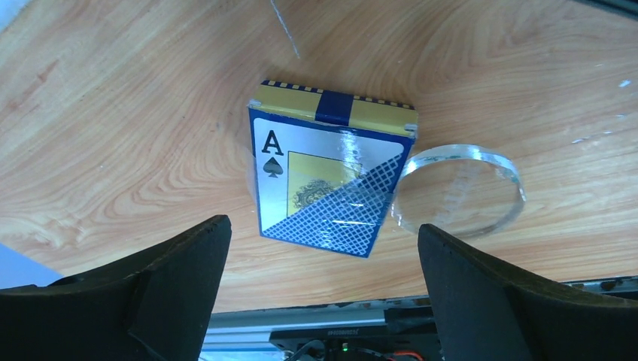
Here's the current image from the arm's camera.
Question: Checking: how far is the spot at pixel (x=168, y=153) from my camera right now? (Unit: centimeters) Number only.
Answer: 18.2

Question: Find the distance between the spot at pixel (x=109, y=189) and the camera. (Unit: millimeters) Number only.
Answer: 218

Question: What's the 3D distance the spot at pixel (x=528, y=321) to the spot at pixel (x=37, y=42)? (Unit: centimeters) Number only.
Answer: 20.8

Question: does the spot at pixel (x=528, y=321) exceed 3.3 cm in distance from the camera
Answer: yes

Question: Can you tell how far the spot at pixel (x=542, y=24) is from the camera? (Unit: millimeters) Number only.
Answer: 105

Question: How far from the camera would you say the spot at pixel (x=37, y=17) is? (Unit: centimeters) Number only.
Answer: 13.4

